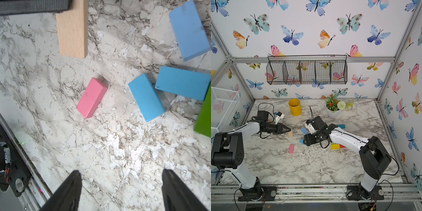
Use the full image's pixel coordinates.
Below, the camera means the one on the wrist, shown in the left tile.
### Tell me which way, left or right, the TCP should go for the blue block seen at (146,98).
Right, judging by the image.

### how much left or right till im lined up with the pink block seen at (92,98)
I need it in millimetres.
45 millimetres left, more or less.

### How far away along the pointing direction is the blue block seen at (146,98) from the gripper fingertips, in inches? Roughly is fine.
4 inches.

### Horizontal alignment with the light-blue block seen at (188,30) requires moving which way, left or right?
Confirmed: right.

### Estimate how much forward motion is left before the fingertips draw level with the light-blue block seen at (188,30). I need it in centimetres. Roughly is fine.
The light-blue block seen at (188,30) is 12 centimetres ahead.

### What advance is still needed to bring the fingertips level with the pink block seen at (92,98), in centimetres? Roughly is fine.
14 centimetres along the approach axis.

